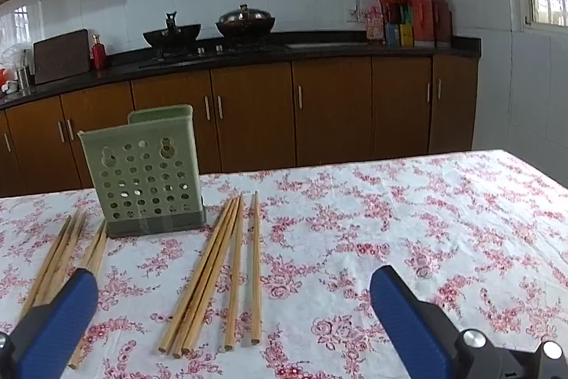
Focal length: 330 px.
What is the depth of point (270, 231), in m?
0.392
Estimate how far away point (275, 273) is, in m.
0.319
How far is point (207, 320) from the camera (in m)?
0.269
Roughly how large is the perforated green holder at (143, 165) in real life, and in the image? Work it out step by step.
True size ≈ 15.7 cm
Edges: (133, 111), (150, 233)
Size in the image = sqrt((150 - 133)^2 + (233 - 111)^2) = 123 px
